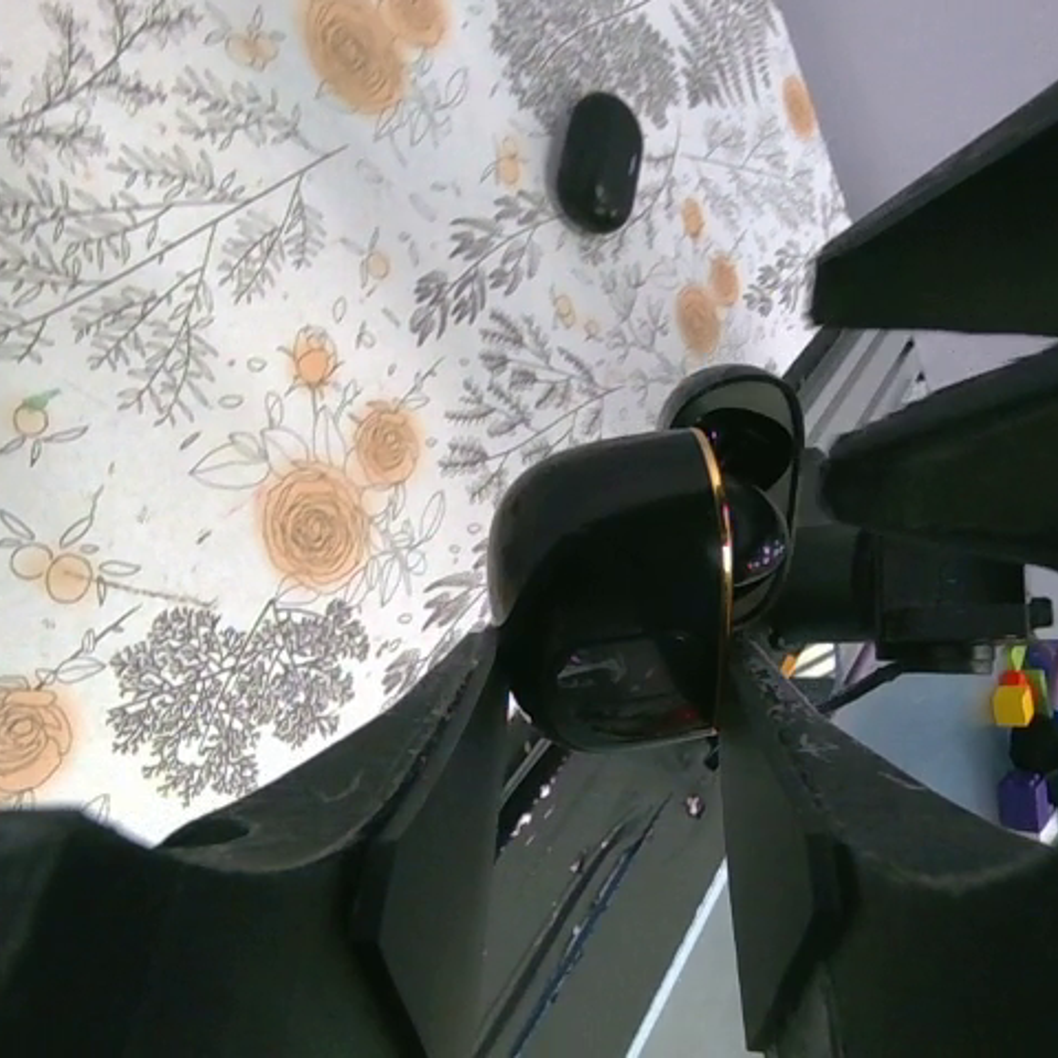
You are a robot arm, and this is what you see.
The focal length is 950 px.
> What's the 3D distance the flowered table cover at <155, 309> to the glossy black oval charging case at <602, 142> (m)?
That's roughly 0.220 m.
> Quick check: width of the glossy black oval charging case at <602, 142> (m)?
I'd put it at 0.037 m.
> Estimate the distance between the camera and the flowered table cover at <155, 309>. Answer in m.
Depth: 0.272 m.
> What's the distance to the glossy black oval charging case at <602, 142> from the camera position (m)?
That's 0.416 m.
